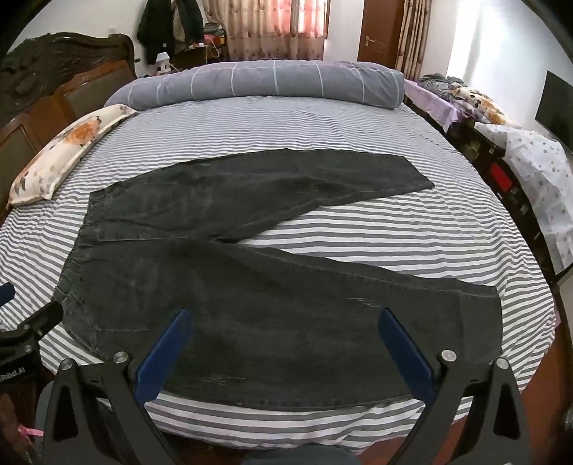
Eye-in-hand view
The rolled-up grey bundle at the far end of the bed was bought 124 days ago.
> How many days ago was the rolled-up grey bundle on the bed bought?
It was bought 124 days ago.
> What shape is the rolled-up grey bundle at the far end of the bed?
Long and cylindrical.
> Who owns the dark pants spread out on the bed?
Can't tell from the photo.
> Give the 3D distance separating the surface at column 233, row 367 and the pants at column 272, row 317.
80 millimeters
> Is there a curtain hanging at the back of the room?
Yes, there is.
